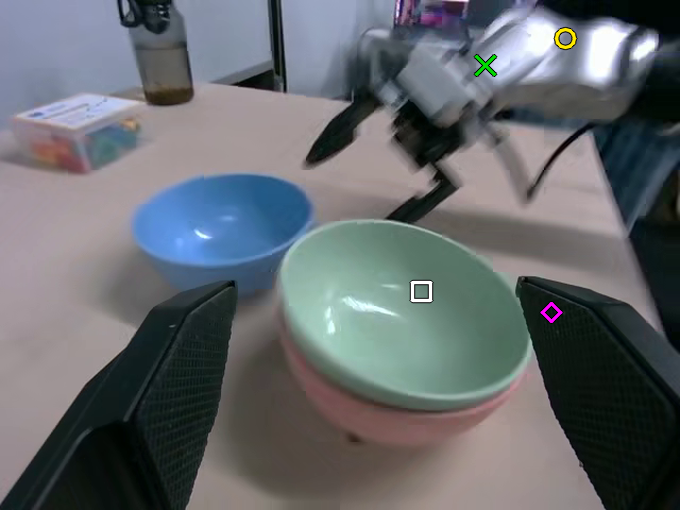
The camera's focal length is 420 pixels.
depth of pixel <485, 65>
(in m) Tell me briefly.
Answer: 0.293 m, roughly.
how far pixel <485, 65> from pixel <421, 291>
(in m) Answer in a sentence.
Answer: I'd say 0.165 m.
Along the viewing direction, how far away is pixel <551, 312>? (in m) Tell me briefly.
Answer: Estimated at 0.089 m.
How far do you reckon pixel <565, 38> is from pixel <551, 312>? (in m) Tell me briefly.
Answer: Around 0.292 m.
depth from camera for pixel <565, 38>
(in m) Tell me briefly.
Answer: Depth: 0.297 m.
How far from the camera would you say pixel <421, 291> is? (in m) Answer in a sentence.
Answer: I'd estimate 0.289 m.
